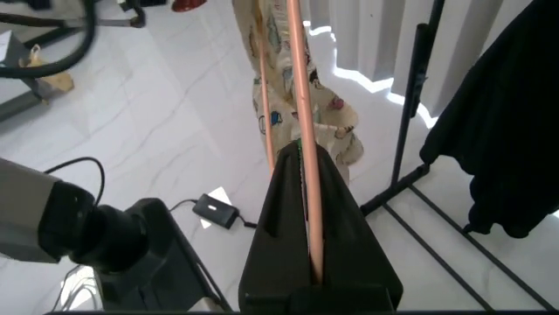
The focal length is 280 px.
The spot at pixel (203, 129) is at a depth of 1.6 m.
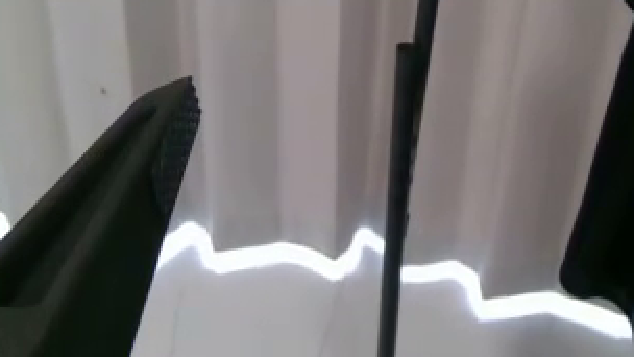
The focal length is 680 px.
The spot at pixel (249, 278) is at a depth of 1.5 m.
